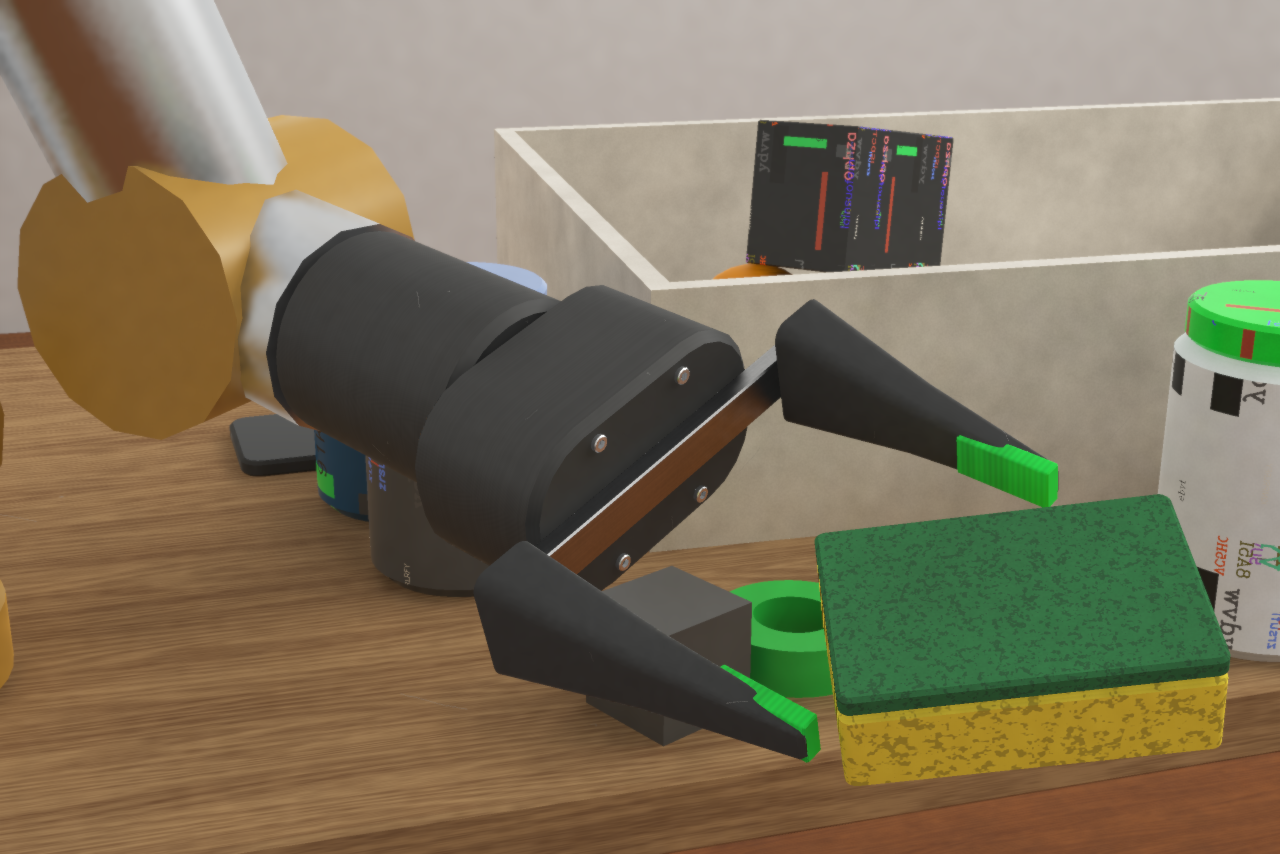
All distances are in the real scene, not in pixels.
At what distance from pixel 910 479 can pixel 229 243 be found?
36.5 centimetres

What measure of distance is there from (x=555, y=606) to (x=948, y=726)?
0.325ft

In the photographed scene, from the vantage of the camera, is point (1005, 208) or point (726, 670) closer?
point (726, 670)

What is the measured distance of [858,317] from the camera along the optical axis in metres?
0.758

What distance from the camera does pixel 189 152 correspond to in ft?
1.776

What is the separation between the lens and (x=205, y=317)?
1.778ft

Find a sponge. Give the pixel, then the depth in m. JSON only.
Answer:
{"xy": [1019, 641], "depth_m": 0.393}

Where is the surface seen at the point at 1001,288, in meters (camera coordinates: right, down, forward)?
(0.160, -0.061, 0.770)

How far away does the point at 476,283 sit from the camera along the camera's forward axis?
1.670ft

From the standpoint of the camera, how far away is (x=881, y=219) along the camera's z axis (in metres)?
0.937

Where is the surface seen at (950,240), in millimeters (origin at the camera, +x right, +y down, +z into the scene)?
(212, -127, 1186)

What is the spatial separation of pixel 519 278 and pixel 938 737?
0.374 m

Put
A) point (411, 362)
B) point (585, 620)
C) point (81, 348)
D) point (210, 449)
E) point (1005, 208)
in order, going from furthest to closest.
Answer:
1. point (1005, 208)
2. point (210, 449)
3. point (81, 348)
4. point (411, 362)
5. point (585, 620)

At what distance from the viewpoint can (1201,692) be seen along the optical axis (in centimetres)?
38.7

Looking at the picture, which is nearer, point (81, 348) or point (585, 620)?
point (585, 620)

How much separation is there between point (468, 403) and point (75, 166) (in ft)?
0.542

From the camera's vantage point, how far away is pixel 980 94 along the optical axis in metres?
3.895

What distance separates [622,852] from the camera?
0.593 metres
